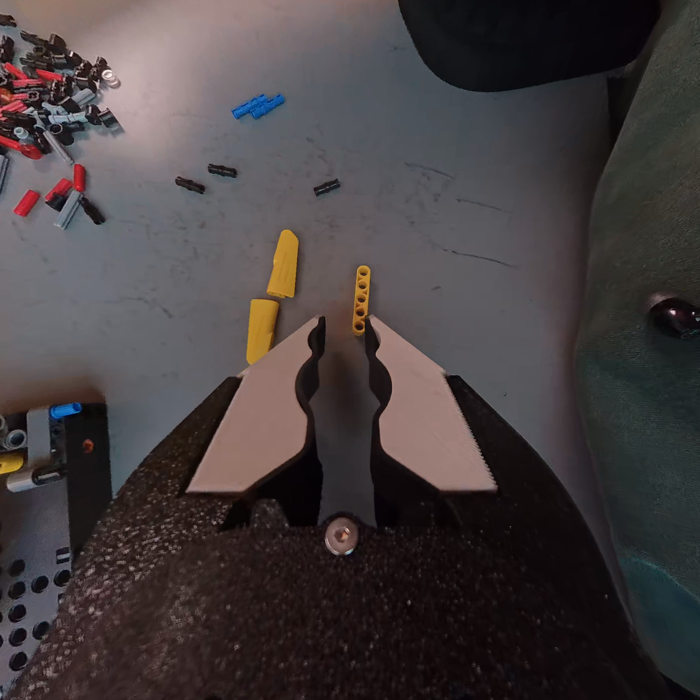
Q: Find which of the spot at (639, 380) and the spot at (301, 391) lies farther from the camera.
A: Looking at the spot at (639, 380) and the spot at (301, 391), the one further back is the spot at (639, 380).
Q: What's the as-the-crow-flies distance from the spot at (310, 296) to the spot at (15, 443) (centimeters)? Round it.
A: The direct distance between the spot at (310, 296) and the spot at (15, 443) works out to 14 cm.
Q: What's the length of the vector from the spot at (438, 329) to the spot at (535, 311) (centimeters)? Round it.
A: A straight line from the spot at (438, 329) to the spot at (535, 311) would be 6 cm long.
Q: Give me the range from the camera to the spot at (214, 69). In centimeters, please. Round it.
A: The spot at (214, 69) has a depth from the camera of 19 cm.
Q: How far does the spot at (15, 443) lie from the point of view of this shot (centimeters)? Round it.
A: Seen from the camera, the spot at (15, 443) lies at a depth of 12 cm.
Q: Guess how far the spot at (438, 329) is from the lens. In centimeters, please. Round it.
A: Along the camera's viewing axis, the spot at (438, 329) is 17 cm out.
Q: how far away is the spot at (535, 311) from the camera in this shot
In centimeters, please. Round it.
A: The spot at (535, 311) is at a depth of 18 cm.
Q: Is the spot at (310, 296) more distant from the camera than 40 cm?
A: no
